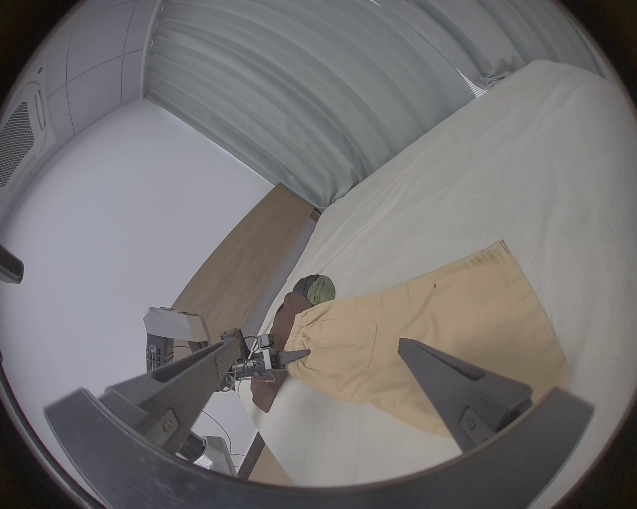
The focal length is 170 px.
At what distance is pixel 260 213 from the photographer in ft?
4.04

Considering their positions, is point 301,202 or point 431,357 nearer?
point 431,357

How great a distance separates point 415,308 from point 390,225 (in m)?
0.33

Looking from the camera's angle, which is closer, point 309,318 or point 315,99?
point 309,318

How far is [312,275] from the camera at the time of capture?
705mm

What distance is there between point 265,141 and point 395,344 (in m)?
1.49

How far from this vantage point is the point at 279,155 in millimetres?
1241

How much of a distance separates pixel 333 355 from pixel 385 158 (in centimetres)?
117.8

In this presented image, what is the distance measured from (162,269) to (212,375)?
1.12 metres

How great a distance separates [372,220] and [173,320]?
2.291 feet

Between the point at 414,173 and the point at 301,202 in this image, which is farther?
the point at 301,202

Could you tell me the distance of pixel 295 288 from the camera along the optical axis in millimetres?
716

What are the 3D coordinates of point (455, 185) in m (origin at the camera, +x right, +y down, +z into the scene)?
(0.371, -0.188, 0.367)

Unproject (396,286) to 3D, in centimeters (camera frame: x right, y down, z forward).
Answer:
(17.5, 6.9, 35.9)

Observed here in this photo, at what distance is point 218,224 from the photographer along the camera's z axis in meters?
1.06

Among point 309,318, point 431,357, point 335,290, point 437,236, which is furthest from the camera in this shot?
point 335,290

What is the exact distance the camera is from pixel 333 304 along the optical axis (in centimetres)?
41.7

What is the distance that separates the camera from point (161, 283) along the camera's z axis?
2.478ft

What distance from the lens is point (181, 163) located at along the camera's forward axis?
3.413ft

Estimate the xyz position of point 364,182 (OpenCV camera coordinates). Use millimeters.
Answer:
(322, -500, 1113)

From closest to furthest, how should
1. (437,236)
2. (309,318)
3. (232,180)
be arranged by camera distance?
(437,236)
(309,318)
(232,180)

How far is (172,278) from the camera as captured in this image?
800 mm

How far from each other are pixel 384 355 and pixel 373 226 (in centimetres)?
46.7
